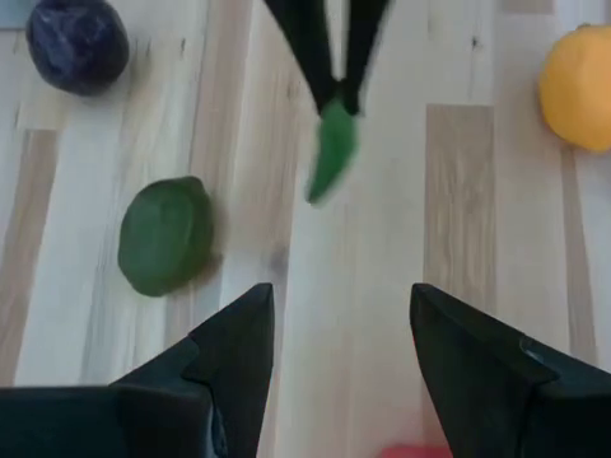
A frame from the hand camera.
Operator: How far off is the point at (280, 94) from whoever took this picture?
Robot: The point at (280, 94) is at a depth of 11.7 inches.
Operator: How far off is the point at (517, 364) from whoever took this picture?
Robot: The point at (517, 364) is at a depth of 2.5 inches.
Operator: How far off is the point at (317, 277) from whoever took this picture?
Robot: The point at (317, 277) is at a depth of 10.6 inches.
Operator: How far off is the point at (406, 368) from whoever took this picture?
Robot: The point at (406, 368) is at a depth of 10.0 inches.
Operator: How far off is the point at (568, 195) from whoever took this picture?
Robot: The point at (568, 195) is at a depth of 10.6 inches.
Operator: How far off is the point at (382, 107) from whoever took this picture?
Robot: The point at (382, 107) is at a depth of 11.4 inches.
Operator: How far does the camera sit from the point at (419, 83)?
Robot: From where the picture was taken, the point at (419, 83) is about 11.5 inches away.
